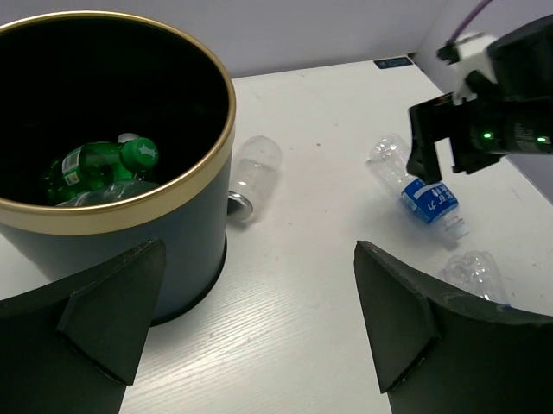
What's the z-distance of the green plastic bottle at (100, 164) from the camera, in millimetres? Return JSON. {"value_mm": 332}
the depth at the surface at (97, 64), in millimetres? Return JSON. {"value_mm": 341}
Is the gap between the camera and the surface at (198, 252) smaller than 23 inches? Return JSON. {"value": true}
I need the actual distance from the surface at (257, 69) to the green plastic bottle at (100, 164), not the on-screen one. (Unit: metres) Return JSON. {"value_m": 0.485}
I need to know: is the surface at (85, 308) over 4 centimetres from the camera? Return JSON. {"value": true}
